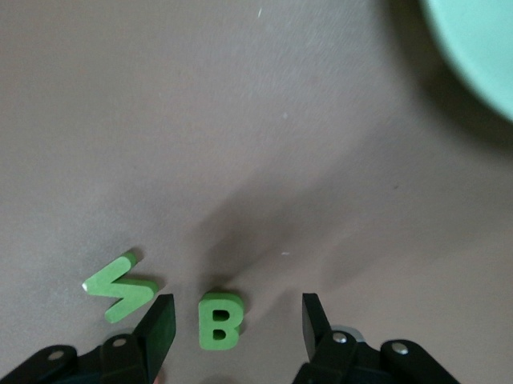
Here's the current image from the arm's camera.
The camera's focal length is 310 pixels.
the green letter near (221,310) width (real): 24 mm
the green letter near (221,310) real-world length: 34 mm
